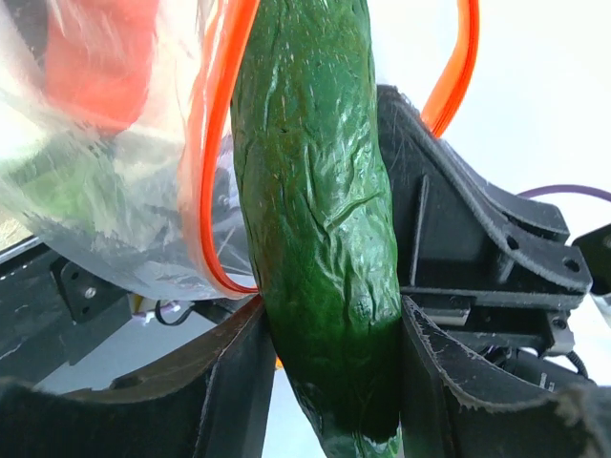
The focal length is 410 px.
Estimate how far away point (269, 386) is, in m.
0.128
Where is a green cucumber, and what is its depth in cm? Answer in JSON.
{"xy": [308, 161], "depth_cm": 10.6}
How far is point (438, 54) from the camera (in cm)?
49.8
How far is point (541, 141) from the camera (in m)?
0.502
